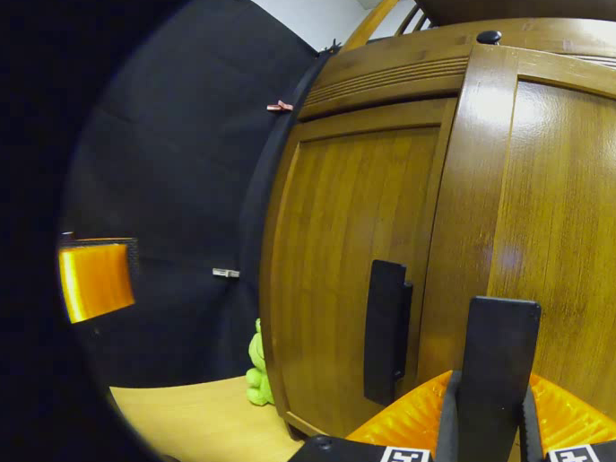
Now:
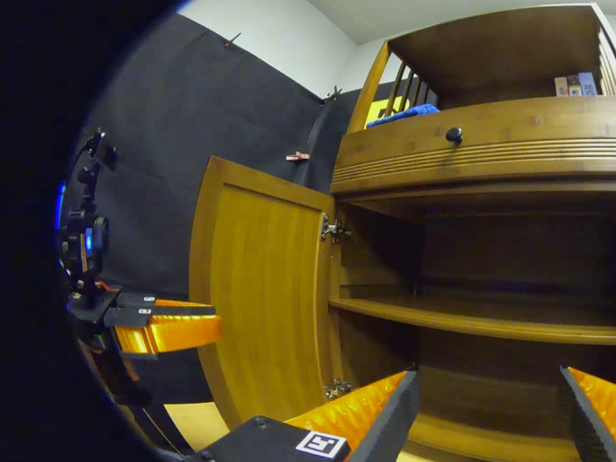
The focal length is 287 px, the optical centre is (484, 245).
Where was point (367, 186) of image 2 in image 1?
[347, 103]
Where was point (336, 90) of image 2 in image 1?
[335, 43]
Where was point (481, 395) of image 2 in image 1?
hidden
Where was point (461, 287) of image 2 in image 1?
hidden
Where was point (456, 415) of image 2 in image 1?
hidden
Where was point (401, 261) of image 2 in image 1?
hidden
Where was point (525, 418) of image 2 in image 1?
hidden
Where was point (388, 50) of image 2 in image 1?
out of view
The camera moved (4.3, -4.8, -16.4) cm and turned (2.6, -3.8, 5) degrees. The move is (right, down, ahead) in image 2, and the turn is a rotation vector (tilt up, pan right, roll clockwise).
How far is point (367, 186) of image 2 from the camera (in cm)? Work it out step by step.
Match in image 1: (347, 103)
Lens distortion: too large to triangulate
Depth ≈ 46.2 cm
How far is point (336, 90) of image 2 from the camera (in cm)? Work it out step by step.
Match in image 1: (335, 43)
Lens distortion: too large to triangulate
Depth ≈ 111.0 cm
